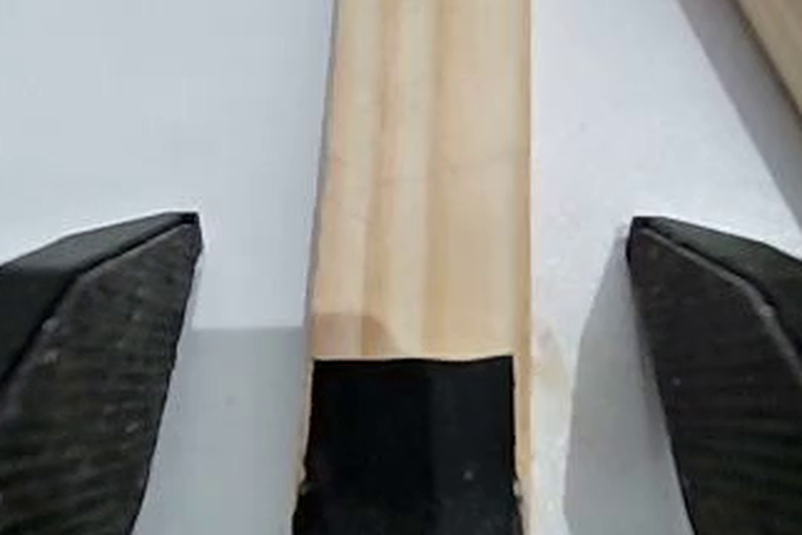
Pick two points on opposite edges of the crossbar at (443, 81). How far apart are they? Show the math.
Physical size ≈ 2.7 cm
Edge pixels: (329, 77), (528, 85)
Size in pixels = sqrt((528 - 329)^2 + (85 - 77)^2) = 199 px
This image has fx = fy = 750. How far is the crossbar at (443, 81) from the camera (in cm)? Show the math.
Depth = focal length * physical size / size in pixels = 750 * 2.7 / 199 = 10.2 cm
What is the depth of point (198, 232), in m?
0.09
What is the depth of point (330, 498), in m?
0.08
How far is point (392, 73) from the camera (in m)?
0.10
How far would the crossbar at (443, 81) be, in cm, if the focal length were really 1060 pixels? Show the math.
Depth = focal length * physical size / size in pixels = 1060 * 2.7 / 199 = 14.4 cm
